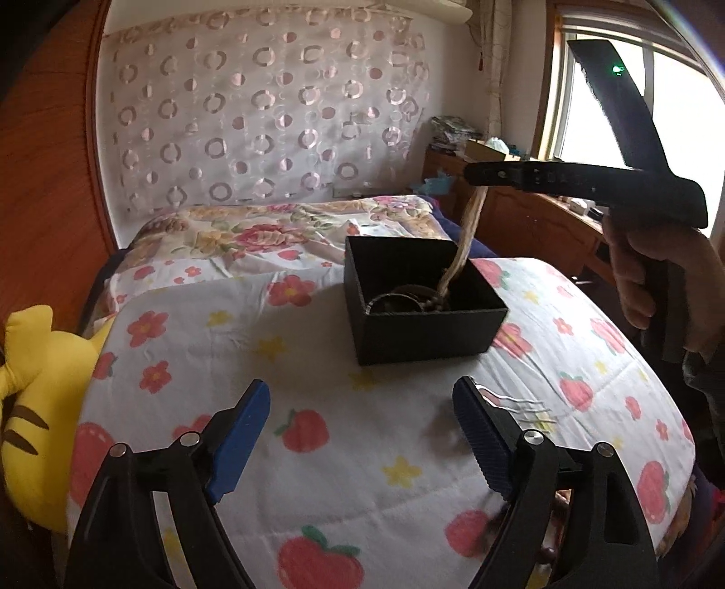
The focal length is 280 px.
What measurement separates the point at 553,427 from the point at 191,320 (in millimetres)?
359

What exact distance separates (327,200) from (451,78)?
4.811ft

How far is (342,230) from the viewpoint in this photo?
3.236 ft

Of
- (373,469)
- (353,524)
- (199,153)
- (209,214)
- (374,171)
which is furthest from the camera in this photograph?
(374,171)

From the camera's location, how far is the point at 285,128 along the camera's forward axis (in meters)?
1.524

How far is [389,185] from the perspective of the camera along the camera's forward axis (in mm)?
2023

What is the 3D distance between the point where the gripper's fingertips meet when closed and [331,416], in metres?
0.076

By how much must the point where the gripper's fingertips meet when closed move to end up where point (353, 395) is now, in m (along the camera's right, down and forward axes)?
(-0.006, 0.032, 0.075)

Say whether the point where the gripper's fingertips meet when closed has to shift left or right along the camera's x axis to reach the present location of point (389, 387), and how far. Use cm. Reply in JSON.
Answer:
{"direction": "right", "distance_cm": 2.2}

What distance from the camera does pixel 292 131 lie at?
1554 mm

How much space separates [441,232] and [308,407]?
3.502ft

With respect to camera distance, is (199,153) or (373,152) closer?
(199,153)

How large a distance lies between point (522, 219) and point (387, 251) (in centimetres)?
142.4

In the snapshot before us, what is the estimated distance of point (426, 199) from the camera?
1366 millimetres

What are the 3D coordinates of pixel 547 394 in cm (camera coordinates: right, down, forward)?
(17.6, 8.2, 21.3)

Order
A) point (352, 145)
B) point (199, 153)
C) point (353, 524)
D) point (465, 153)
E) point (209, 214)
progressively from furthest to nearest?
point (352, 145), point (465, 153), point (199, 153), point (209, 214), point (353, 524)

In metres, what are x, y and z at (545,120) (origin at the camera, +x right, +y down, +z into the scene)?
(1.251, -1.280, 1.258)

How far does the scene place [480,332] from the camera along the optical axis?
8.80 inches

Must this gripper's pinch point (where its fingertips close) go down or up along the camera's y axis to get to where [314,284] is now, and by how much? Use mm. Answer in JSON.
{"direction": "up", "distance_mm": 61}

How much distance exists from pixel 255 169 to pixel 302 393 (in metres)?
1.880

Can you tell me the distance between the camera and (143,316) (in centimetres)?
24.2

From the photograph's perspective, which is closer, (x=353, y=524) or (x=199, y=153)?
(x=353, y=524)

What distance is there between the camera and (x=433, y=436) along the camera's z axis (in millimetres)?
182

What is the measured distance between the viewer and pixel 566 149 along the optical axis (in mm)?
1335

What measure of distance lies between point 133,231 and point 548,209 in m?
2.664

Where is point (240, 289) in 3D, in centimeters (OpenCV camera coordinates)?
(-13.7, -2.1, 29.3)

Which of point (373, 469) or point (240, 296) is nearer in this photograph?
point (373, 469)
